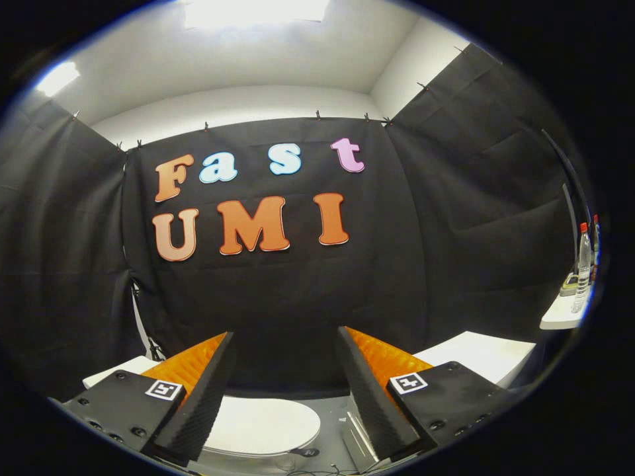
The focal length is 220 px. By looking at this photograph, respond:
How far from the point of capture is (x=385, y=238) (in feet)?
4.072

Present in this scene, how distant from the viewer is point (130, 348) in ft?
2.730

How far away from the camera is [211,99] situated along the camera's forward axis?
162.4 cm

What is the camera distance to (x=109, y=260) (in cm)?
89.2

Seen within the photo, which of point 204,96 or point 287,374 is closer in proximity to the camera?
point 287,374

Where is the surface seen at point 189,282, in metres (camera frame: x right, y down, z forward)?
(-0.759, 0.306, 1.109)

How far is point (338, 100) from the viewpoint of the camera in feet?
6.562

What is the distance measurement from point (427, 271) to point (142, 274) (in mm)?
1897

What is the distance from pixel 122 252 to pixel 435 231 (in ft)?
6.822

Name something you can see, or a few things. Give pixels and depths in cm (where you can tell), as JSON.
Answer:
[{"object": "toilet lid", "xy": [262, 426]}, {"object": "black cloth wall", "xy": [286, 284], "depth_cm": 114.6}, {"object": "clear bottle", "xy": [583, 268]}, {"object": "little white shelf", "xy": [559, 318]}]

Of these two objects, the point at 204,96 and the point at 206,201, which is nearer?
the point at 206,201

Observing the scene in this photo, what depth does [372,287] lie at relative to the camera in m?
1.189

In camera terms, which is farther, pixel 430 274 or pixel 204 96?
pixel 204 96

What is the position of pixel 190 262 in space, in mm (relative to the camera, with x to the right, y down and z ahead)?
(-756, 162, 1129)

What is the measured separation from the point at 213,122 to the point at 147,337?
2.175 metres

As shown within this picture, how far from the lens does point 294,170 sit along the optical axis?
1.263 metres

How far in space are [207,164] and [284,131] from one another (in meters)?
0.592

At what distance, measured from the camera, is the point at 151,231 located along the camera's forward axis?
1138 mm
